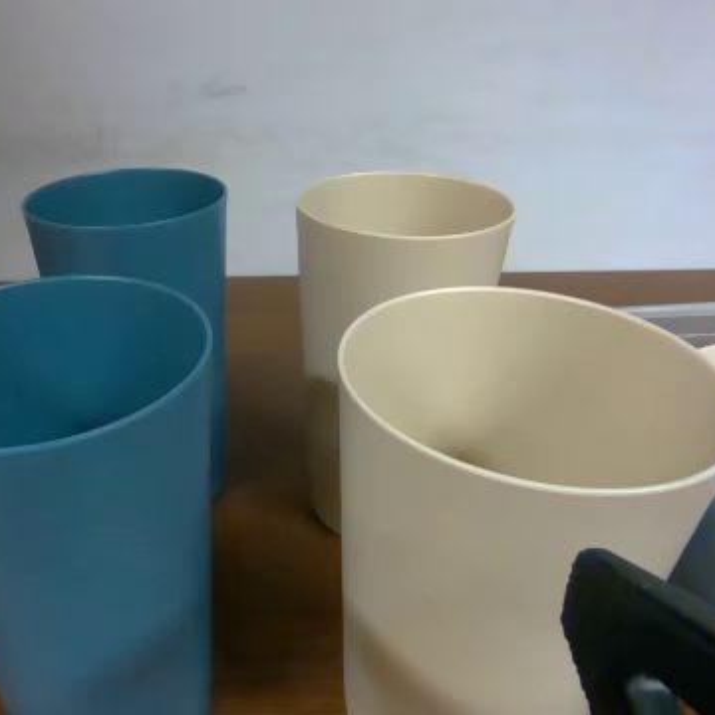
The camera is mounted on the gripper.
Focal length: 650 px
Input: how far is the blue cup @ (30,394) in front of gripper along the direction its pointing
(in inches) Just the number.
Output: 4.4
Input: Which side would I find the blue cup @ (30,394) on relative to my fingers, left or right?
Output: left
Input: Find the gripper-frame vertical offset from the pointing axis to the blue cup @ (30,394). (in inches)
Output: down by 1.2
